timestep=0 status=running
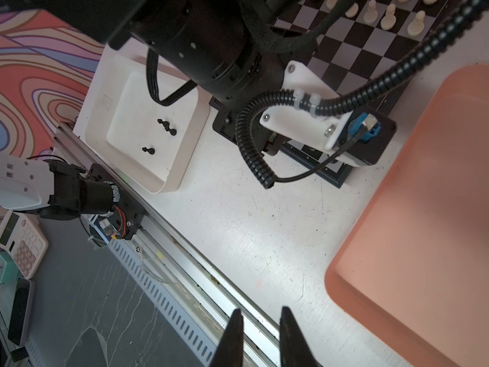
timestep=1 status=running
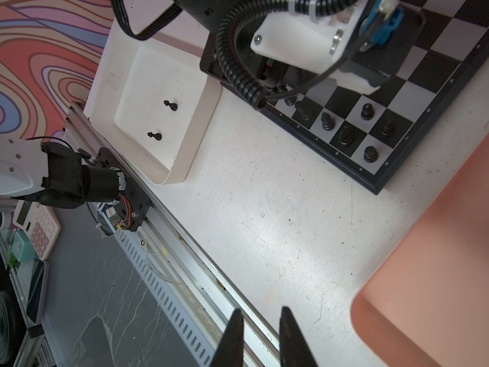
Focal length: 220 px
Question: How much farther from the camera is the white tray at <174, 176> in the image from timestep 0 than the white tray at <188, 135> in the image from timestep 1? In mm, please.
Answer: 61 mm

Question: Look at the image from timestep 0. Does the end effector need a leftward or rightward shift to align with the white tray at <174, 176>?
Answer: left

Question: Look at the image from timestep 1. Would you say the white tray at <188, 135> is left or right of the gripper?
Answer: left

